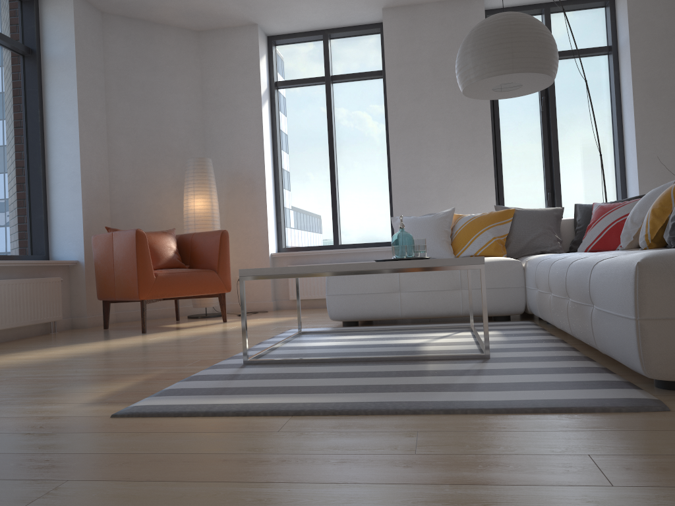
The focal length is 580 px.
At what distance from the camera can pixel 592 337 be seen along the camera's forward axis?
2.26 metres

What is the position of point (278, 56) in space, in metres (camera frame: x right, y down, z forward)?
(-0.66, -2.20, 6.54)

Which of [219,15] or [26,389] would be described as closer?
[26,389]

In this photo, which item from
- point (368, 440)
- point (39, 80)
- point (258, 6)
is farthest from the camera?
point (258, 6)

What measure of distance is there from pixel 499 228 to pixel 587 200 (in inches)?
78.2

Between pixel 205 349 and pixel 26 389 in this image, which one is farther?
pixel 205 349

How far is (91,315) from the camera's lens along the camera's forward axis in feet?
17.1

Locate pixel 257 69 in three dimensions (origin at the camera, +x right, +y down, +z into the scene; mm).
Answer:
(-836, -1916, 6101)

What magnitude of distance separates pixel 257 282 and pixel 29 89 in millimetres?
2731

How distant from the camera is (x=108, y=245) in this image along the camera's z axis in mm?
4691

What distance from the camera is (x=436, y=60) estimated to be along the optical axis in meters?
5.79

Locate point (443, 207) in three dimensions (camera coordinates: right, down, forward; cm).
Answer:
(104, -45, 576)

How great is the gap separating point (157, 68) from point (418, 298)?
3.78 metres

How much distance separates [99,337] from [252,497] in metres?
3.58

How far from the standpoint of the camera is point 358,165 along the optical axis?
638 centimetres

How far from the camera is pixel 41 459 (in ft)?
4.73

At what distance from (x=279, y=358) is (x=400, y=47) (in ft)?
13.5

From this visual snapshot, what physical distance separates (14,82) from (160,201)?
63.9 inches

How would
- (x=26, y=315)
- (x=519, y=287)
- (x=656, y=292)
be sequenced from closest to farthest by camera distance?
(x=656, y=292)
(x=519, y=287)
(x=26, y=315)

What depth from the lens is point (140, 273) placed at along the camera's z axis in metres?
4.38

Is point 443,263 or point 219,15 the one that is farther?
point 219,15

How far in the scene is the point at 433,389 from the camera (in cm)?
194

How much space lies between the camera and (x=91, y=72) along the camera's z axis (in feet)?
17.8
